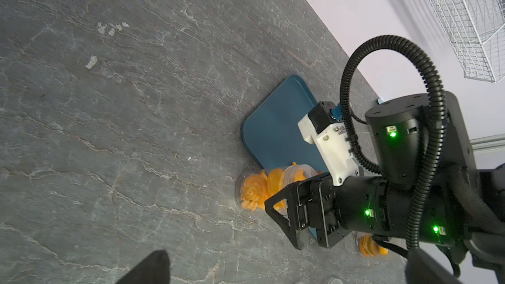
Is the blue tray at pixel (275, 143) beyond where the jaws end up after a 20 centimeters advance along their pointing direction? Answer: Yes
is the gripper right of the blue tray Answer: Yes
